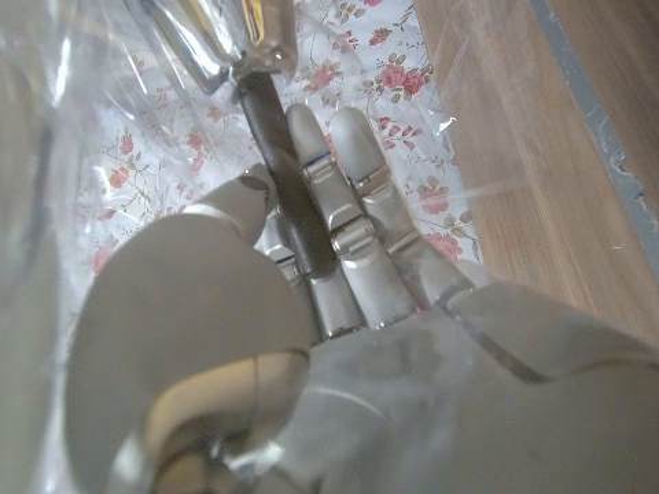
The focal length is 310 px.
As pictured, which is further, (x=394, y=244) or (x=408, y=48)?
(x=408, y=48)

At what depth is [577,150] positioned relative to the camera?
28.3 cm

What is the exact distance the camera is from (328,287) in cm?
11.2

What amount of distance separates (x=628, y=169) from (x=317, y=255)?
9.94 inches

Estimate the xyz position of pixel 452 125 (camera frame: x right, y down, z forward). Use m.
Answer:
(0.208, -0.192, 0.556)

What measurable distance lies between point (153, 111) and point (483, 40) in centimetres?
72.4

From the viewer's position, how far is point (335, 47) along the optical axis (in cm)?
73.1

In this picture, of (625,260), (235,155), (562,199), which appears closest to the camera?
(625,260)

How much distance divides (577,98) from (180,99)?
0.810m

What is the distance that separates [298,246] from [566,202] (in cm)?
29.7

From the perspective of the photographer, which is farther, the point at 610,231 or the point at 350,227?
the point at 610,231

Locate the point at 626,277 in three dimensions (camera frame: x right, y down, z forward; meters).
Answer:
(0.220, 0.022, 0.251)

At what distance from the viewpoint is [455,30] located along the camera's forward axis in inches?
19.52

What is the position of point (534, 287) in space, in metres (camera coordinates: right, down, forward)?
(0.232, 0.043, 0.374)

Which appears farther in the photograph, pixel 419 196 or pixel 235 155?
pixel 235 155

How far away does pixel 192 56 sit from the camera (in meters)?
0.115

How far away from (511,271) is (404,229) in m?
0.375

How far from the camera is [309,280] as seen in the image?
0.376 ft

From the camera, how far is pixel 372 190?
0.383 feet

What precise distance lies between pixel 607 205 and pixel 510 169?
145 mm

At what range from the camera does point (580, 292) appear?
0.302 m

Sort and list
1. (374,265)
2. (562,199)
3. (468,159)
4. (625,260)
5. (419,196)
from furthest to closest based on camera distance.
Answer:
(419,196), (468,159), (562,199), (625,260), (374,265)

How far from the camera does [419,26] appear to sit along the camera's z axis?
27.34 inches
